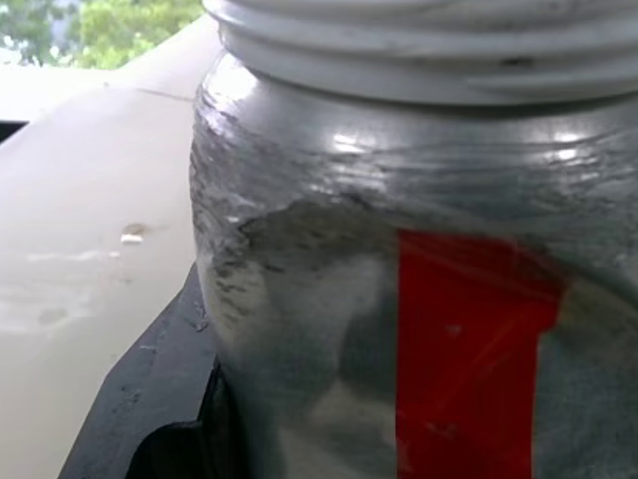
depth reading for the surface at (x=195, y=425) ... 2.4 inches
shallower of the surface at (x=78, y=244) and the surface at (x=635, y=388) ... the surface at (x=635, y=388)
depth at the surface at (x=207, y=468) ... 2.6 inches
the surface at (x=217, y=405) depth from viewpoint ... 2.5 inches
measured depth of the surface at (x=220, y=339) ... 2.6 inches
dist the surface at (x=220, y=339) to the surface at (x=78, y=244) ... 8.3 inches
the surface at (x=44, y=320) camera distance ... 8.7 inches
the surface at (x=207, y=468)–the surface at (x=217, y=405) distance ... 0.3 inches
